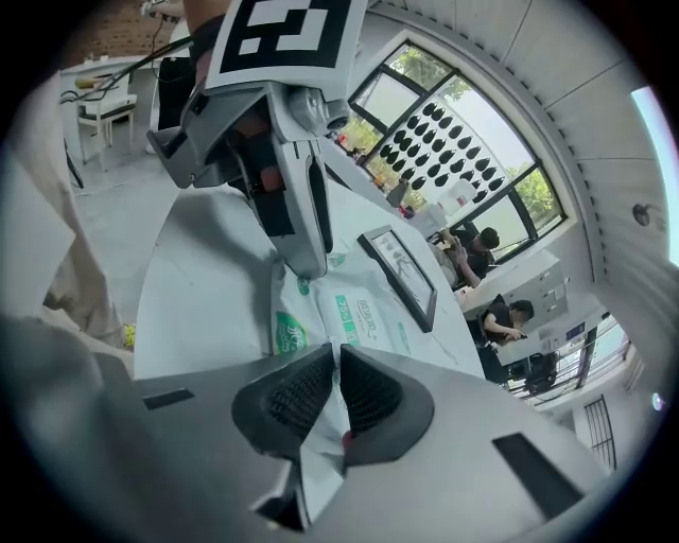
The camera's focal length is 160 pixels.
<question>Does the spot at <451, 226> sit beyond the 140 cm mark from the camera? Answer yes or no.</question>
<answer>yes</answer>
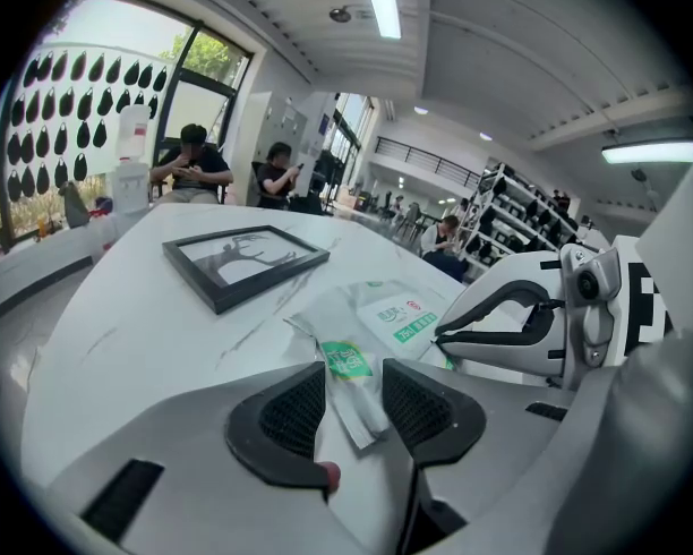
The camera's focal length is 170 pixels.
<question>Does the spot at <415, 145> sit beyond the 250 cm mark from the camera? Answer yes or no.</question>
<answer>yes</answer>
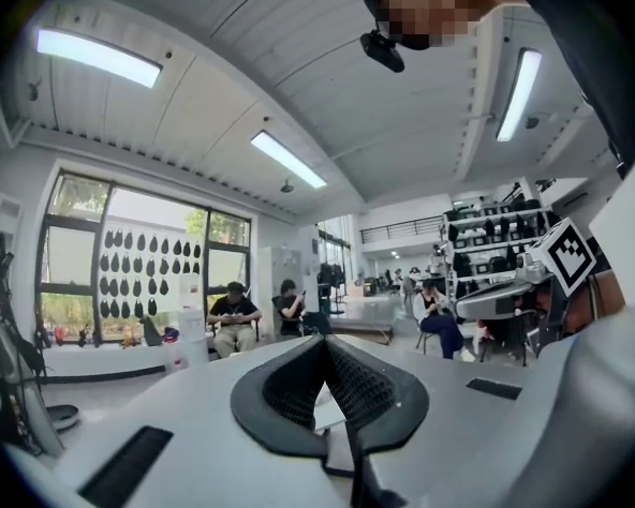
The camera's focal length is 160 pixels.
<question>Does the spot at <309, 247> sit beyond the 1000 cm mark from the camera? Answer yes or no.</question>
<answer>no</answer>
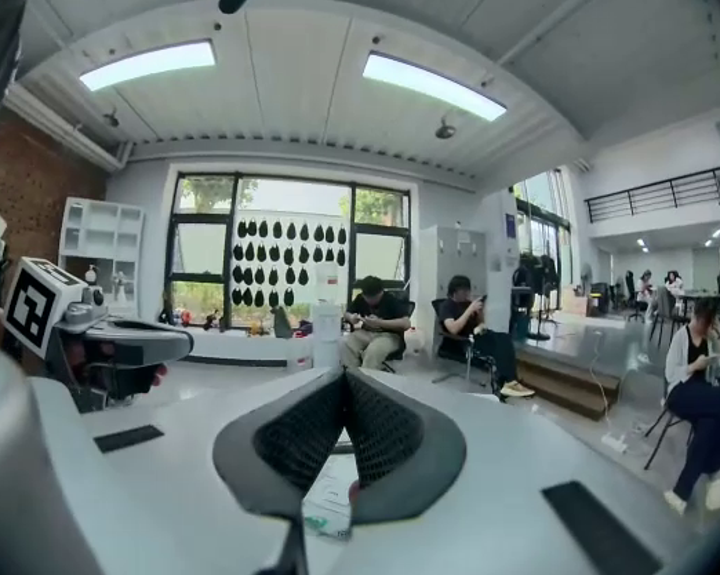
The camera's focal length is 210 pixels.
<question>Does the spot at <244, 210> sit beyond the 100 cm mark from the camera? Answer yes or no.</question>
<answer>yes</answer>
